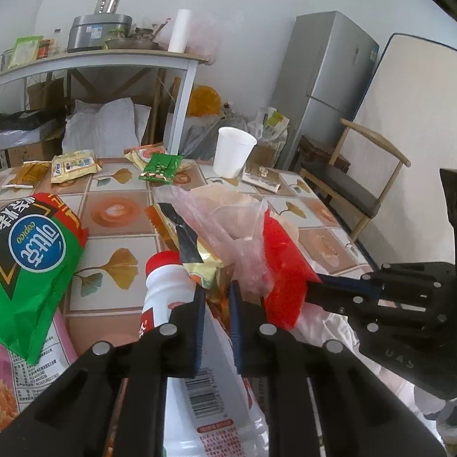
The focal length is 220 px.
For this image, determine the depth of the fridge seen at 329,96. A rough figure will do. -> 126 centimeters
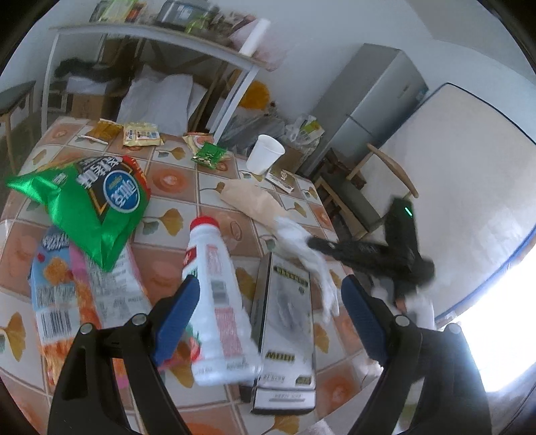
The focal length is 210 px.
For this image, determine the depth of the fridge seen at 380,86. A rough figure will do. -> 126 centimeters
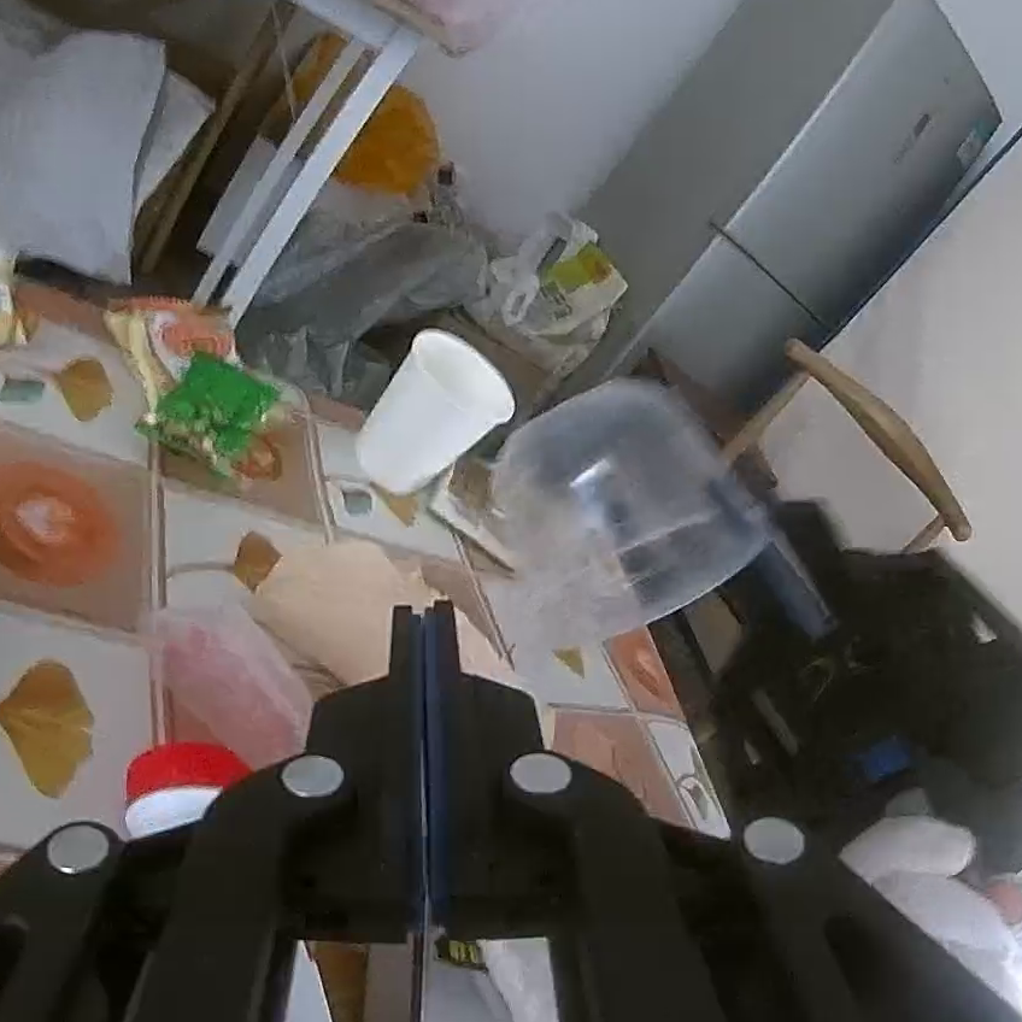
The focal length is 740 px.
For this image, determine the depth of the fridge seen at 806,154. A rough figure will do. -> 148 centimeters
